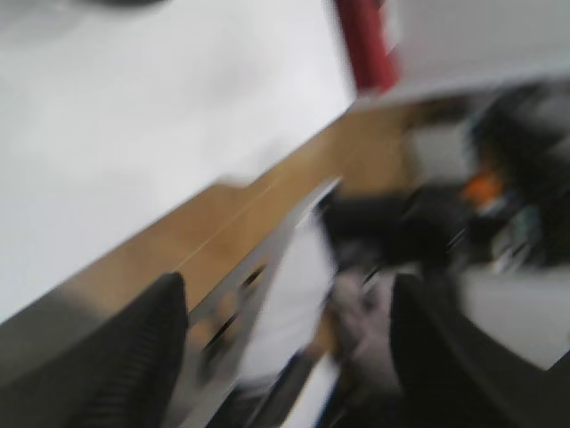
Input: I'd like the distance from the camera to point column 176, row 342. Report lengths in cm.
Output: 11 cm
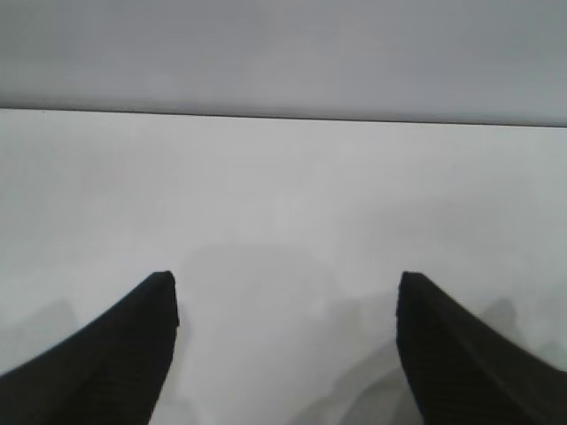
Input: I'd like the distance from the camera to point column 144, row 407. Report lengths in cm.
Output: 9 cm
